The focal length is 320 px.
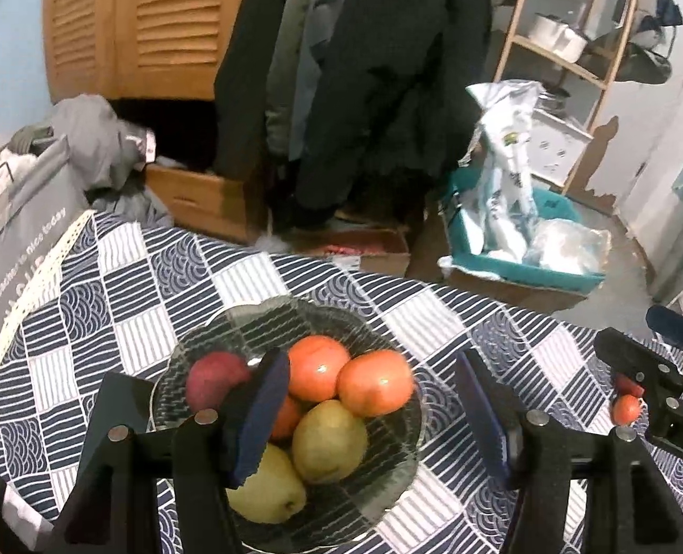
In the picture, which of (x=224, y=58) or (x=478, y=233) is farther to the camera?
(x=478, y=233)

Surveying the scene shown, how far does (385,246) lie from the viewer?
781 millimetres

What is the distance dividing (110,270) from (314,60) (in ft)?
1.368

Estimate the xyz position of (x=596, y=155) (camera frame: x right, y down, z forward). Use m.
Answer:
(1.355, -0.655, 1.235)

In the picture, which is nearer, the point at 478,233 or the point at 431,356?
the point at 431,356

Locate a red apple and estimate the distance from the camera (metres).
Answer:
(215, 377), 0.250 metres

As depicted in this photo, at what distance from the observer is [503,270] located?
0.503 metres

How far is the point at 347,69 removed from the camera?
0.388m

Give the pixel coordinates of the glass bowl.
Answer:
[399, 482]

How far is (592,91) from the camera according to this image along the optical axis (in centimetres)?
69.7

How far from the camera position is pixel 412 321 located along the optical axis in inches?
14.08

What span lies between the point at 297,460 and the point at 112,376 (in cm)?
22.8

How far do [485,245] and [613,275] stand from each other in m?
1.085

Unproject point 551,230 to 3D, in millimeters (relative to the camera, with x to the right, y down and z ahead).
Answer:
(407, -90, 530)

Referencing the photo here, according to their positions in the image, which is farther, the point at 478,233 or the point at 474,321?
the point at 478,233

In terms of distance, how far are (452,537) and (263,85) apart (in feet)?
2.125

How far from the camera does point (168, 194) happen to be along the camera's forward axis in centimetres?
78.5

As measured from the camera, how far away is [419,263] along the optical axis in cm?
69.4

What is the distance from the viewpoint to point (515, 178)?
0.474m
